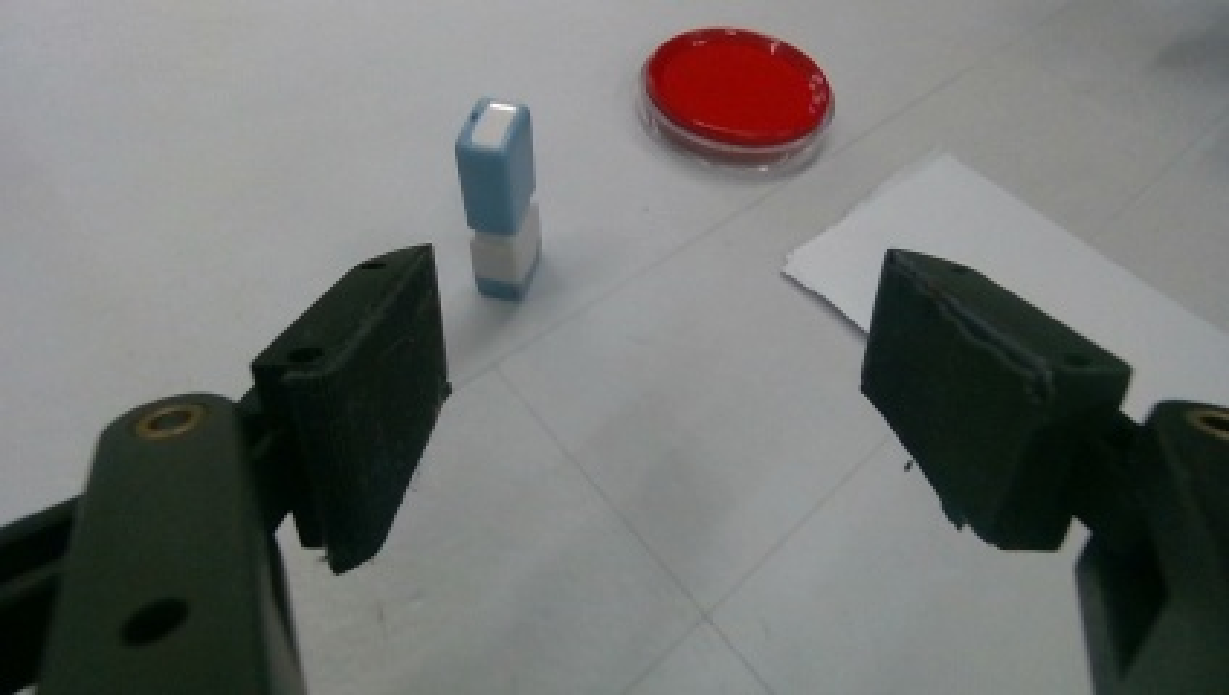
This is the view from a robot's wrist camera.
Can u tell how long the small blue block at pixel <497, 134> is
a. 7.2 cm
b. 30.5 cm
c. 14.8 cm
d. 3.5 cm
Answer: d
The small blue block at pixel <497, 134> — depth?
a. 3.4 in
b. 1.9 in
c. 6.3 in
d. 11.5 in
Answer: c
